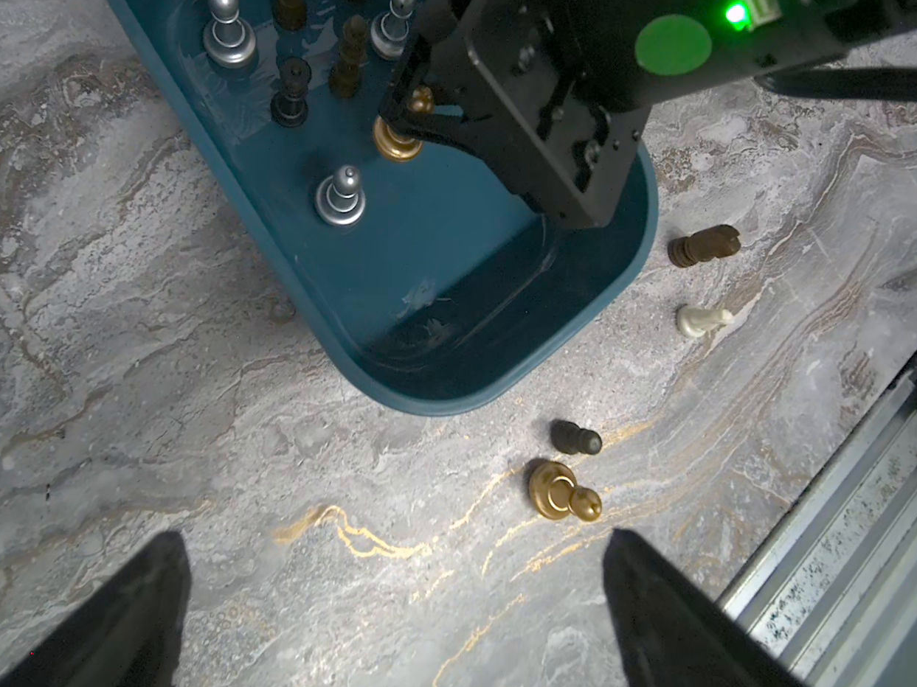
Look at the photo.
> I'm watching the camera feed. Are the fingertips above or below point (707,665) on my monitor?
Above
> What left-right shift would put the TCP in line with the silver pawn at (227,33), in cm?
8.2 centimetres left
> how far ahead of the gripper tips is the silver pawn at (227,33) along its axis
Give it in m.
About 0.197 metres
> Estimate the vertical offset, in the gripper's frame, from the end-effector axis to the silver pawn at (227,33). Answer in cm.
8.0 centimetres up
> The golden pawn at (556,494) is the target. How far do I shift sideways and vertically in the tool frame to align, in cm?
7.4 centimetres right and 10.4 centimetres down
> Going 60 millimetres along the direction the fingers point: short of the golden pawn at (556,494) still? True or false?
True
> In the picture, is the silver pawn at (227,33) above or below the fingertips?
Above
